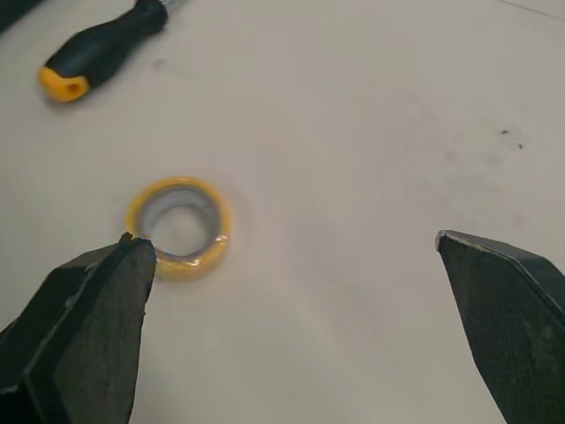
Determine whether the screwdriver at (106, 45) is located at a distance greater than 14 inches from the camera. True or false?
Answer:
false
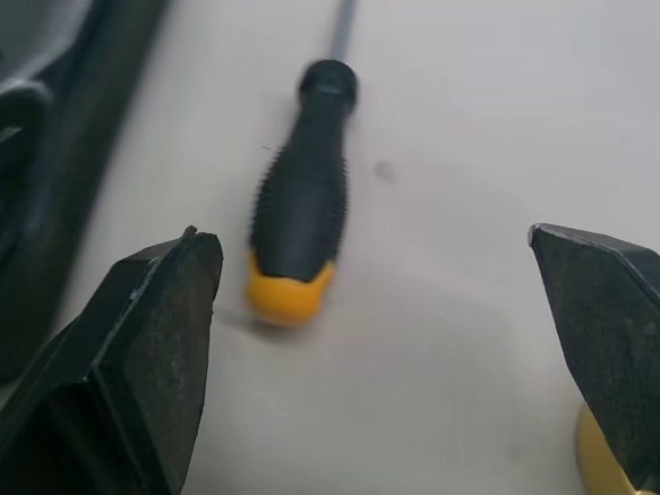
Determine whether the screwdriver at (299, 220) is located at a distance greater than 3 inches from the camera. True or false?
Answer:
true
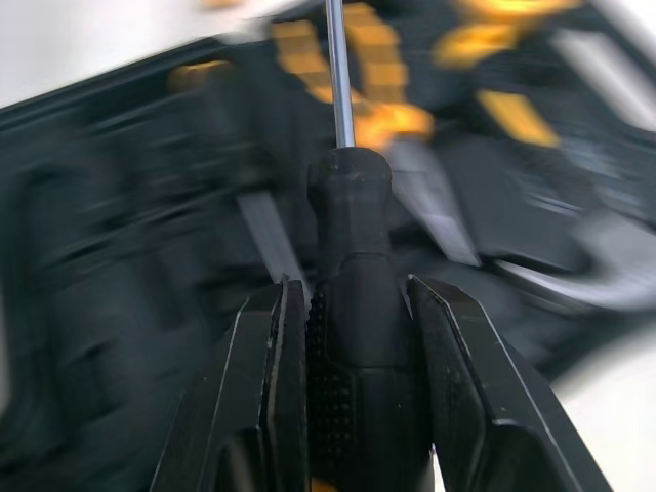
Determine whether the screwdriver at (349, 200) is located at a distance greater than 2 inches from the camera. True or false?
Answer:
true
